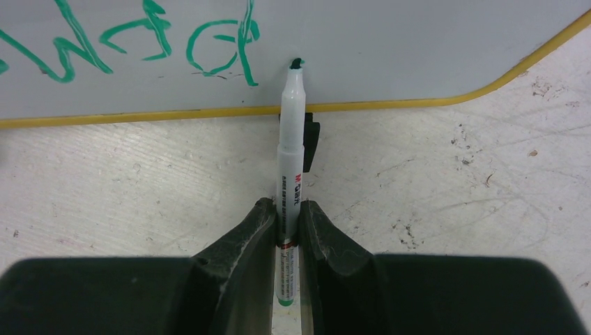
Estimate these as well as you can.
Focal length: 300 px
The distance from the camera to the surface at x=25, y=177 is 14.0 cm.
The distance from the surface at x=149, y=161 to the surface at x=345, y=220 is 10.4 cm.
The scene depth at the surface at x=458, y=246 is 17.7 cm.
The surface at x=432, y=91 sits 15.0 cm from the camera.
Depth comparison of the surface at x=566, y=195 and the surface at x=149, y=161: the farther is the surface at x=566, y=195.
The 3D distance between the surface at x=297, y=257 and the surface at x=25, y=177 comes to 13.3 cm.
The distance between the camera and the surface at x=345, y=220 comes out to 16.4 cm.
